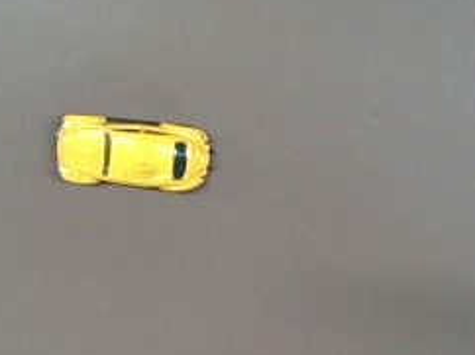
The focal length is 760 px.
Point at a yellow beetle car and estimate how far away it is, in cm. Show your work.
Position in the image: (161, 155)
Edges: (58, 147), (211, 160)
Size in pixels = sqrt((211 - 58)**2 + (160 - 147)**2) = 154 px
Real size ~ 10.5 cm
Distance from the camera = focal length * real size / size in pixels = 760 * 10.5 / 154 = 51.8 cm
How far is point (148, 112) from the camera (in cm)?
54.3
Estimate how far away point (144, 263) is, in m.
0.57
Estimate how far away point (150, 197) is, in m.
0.56
